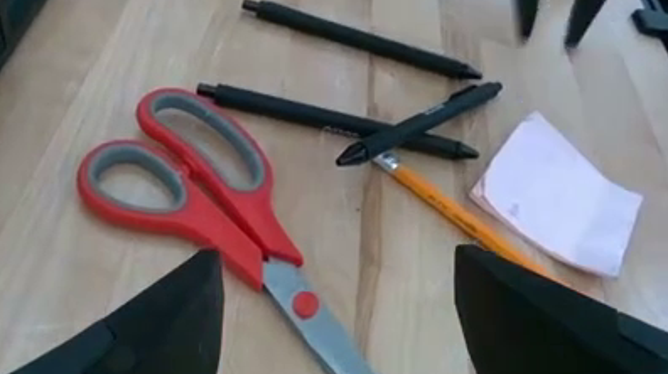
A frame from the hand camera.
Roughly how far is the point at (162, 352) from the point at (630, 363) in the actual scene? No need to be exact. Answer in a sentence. A straight line from the point at (162, 352) to the point at (630, 363) would be 0.05 metres long.
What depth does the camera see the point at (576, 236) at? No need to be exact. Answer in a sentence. In camera coordinates, the point at (576, 236) has a depth of 0.27 metres.
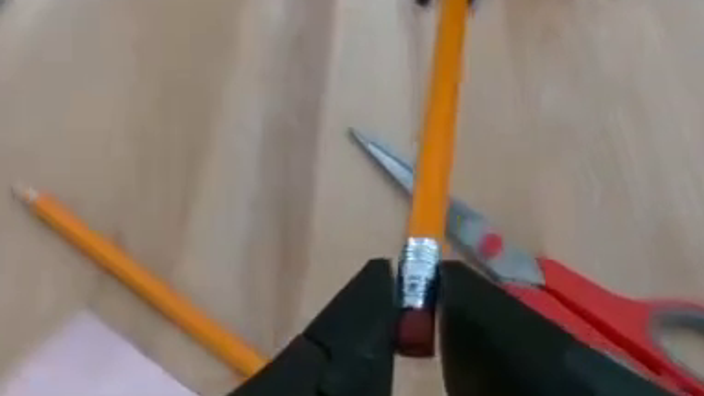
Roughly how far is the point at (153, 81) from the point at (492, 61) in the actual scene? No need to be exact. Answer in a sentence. A straight line from the point at (153, 81) to the point at (492, 61) would be 0.17 metres long.
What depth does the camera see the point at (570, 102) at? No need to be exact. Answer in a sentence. In camera coordinates, the point at (570, 102) has a depth of 0.29 metres.
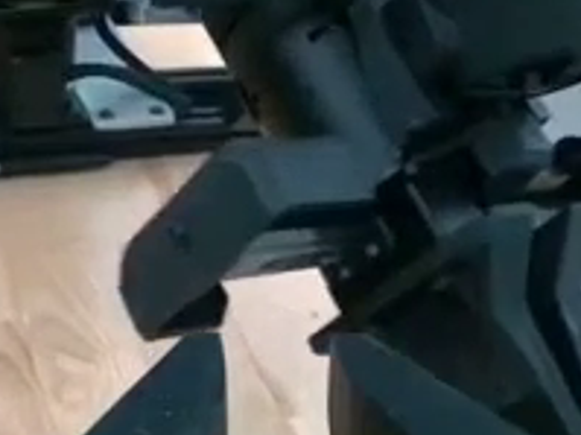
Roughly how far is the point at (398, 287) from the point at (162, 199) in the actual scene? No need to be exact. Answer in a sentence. A straight line from the point at (398, 287) to the point at (162, 199) would be 0.30 metres long.
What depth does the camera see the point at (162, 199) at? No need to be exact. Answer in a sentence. In camera coordinates, the point at (162, 199) has a depth of 0.51 metres.
